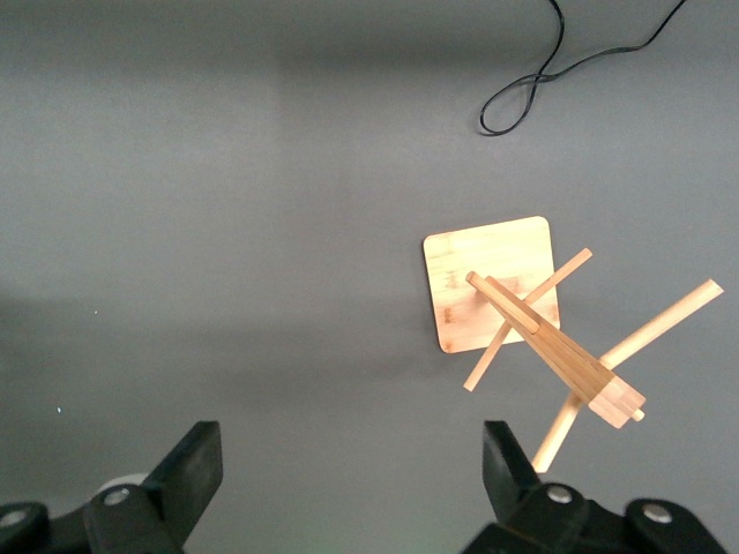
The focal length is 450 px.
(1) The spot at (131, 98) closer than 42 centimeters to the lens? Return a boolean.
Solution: false
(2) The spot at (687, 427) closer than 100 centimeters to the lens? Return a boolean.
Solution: true
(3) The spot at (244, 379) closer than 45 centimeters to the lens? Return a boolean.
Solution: false
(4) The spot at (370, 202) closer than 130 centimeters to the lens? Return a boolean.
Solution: true
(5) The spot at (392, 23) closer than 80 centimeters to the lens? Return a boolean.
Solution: true
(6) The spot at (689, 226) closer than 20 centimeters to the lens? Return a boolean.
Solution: false
